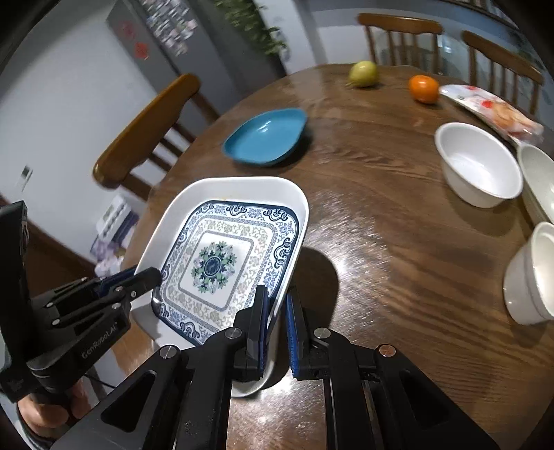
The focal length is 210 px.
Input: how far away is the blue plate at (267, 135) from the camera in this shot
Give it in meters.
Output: 0.316 meters.
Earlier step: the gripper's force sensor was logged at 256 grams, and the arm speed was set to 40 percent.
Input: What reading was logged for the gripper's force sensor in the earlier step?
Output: The force sensor was logged at 256 grams.
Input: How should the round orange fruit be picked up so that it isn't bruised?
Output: Gently, with a light grip
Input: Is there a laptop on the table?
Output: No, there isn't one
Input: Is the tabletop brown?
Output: Yes, it is brown
